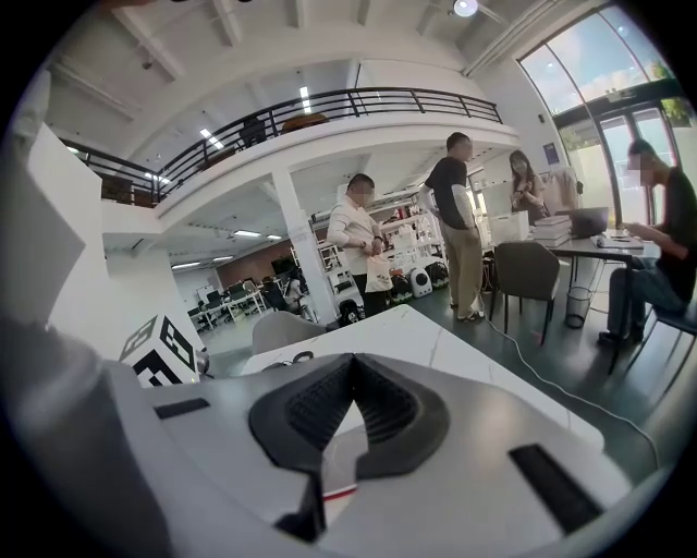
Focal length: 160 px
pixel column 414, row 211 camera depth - 2462 mm
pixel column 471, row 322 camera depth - 1445 mm
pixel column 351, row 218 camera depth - 1272 mm
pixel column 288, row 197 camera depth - 2057 mm
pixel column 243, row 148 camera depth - 2149 mm
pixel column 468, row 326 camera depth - 1401 mm
